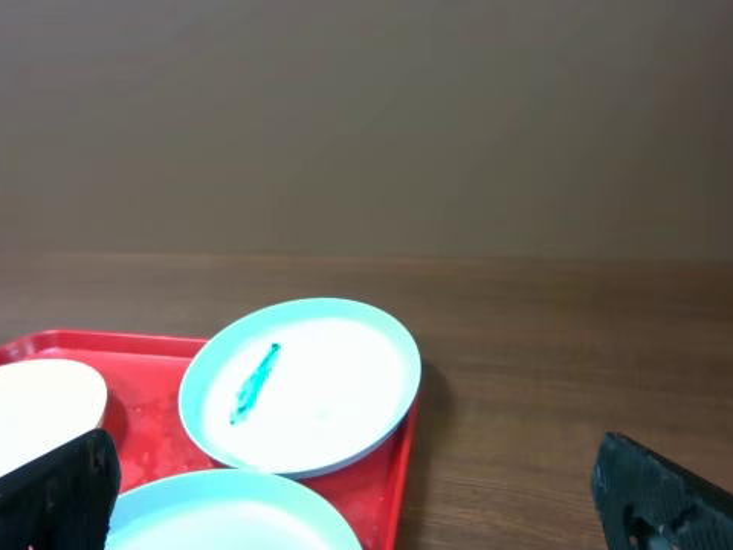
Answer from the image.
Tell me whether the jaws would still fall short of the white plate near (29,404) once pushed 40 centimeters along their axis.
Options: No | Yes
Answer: No
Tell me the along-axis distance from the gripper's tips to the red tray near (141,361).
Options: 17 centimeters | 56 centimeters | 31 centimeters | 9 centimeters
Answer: 31 centimeters
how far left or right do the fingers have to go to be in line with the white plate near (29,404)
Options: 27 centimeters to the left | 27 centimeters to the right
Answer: 27 centimeters to the left
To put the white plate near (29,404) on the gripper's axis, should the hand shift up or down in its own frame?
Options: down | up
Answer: down
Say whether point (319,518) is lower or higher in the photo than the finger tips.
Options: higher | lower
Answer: lower
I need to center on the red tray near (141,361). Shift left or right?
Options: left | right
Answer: left
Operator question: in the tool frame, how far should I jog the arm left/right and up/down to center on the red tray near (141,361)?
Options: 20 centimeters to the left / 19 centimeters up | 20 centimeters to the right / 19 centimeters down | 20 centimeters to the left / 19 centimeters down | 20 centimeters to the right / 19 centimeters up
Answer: 20 centimeters to the left / 19 centimeters down
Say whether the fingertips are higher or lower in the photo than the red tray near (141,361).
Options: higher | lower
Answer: lower
